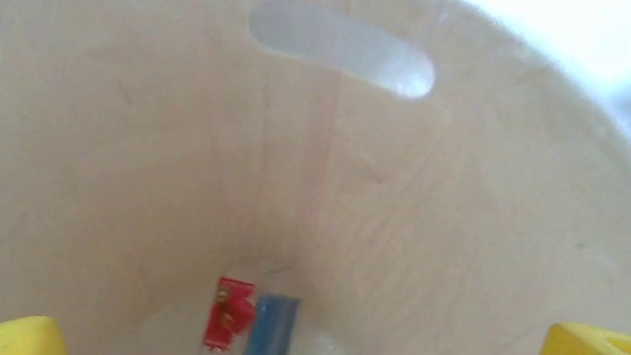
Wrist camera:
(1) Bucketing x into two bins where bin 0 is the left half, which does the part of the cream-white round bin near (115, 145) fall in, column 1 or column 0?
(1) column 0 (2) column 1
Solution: (1) column 0
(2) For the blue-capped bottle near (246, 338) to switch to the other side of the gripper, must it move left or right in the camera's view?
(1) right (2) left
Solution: (1) right
